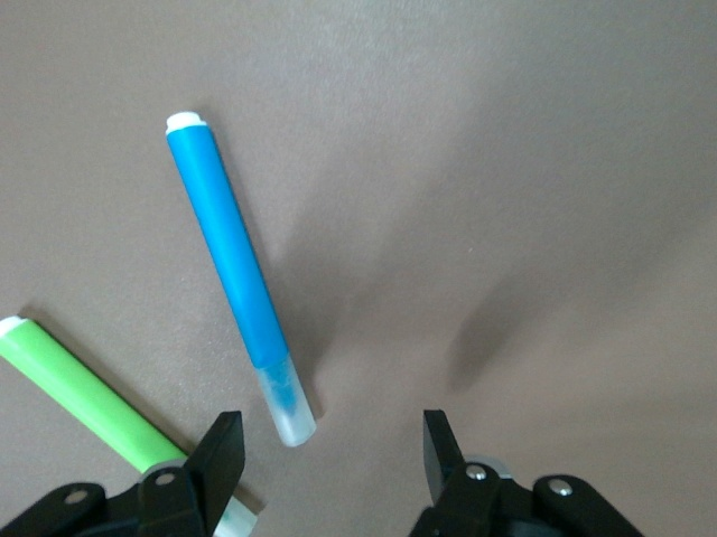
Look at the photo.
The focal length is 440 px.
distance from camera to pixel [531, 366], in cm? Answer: approximately 17.9 centimeters
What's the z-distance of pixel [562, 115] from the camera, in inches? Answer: approximately 6.4 inches
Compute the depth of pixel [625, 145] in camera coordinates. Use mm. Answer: approximately 163 millimeters
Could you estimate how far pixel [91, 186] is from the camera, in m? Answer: approximately 0.167 meters
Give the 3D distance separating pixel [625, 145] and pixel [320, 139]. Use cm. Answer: approximately 11.6 centimeters
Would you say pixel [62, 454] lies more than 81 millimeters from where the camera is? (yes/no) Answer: yes
